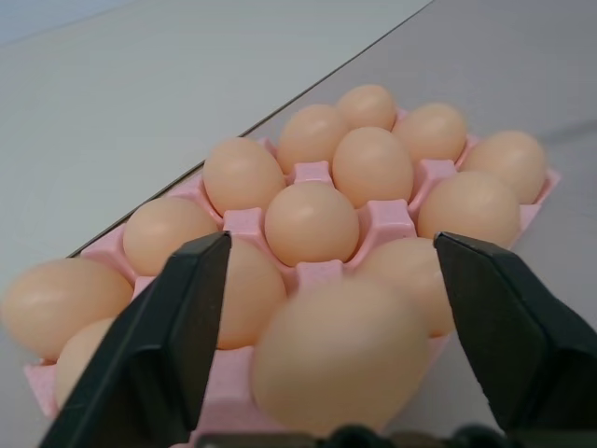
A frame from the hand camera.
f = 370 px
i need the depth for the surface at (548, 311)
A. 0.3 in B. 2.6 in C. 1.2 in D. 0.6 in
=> B. 2.6 in
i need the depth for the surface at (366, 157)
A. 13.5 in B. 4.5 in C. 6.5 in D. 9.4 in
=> C. 6.5 in
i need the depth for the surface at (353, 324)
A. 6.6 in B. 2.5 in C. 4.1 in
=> C. 4.1 in
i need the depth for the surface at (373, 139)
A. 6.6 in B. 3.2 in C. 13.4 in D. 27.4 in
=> A. 6.6 in
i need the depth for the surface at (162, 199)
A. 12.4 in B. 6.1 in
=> B. 6.1 in
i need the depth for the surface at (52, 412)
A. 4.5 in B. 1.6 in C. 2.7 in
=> A. 4.5 in
